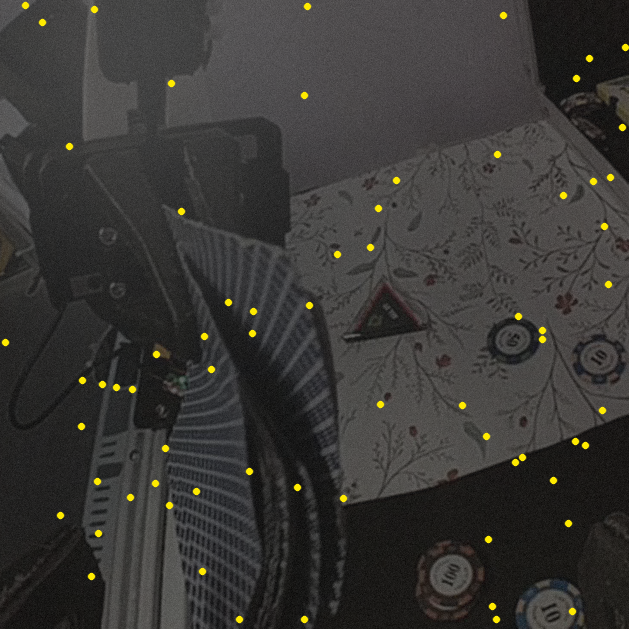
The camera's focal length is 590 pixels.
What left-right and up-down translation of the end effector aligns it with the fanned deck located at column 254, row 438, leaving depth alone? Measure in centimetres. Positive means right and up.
(-1, 3)
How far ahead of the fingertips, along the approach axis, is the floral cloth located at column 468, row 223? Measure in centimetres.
42
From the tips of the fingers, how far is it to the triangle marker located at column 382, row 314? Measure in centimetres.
38
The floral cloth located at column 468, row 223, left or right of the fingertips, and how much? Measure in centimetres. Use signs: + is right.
12
